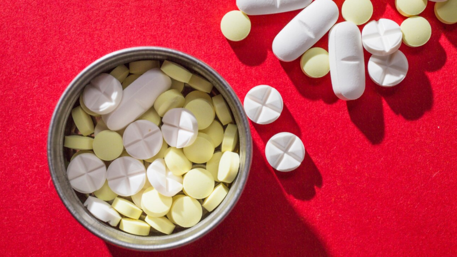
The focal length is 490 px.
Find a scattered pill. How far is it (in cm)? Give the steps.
Pixel: (346, 60)
Edges: (344, 21), (349, 99)
Apparent size = sqrt((349 - 344)^2 + (99 - 21)^2) = 78 px
Physical size ≈ 1.8 cm
Distance from the camera = focal length * physical size / apparent size = 490 * 1.8 / 78 = 11.3 cm
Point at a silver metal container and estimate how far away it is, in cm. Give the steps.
Pixel: (64, 127)
Edges: (65, 90), (226, 215)
Apparent size = sqrt((226 - 65)^2 + (215 - 90)^2) = 204 px
Physical size ≈ 4.1 cm
Distance from the camera = focal length * physical size / apparent size = 490 * 4.1 / 204 = 9.8 cm
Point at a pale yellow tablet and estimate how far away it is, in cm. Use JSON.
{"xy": [108, 145], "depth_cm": 10.9}
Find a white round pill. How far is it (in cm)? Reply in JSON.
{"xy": [388, 69], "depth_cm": 11.9}
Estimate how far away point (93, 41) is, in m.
0.120
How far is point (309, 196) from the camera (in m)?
0.122
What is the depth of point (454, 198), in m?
0.125
